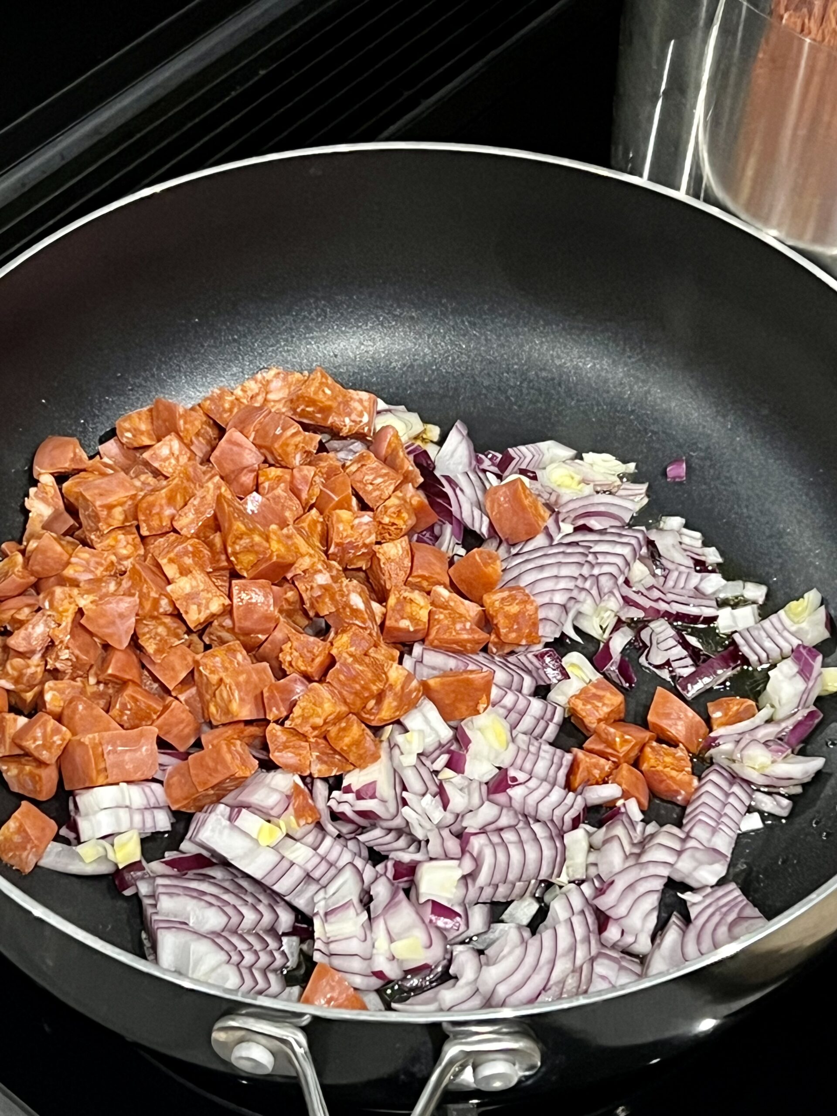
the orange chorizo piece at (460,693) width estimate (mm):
14
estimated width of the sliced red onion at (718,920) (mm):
17
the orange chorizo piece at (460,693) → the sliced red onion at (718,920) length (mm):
99
